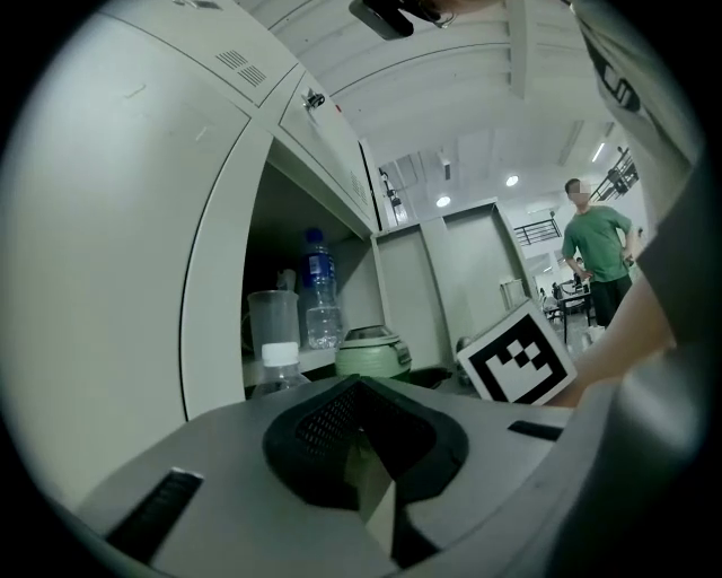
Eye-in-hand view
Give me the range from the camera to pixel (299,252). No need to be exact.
40 centimeters

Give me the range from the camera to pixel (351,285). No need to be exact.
36 centimeters

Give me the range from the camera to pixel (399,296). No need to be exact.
30 centimeters

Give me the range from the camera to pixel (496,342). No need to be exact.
9 centimeters

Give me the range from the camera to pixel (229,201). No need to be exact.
8 centimeters

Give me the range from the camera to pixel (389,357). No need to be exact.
16 centimeters

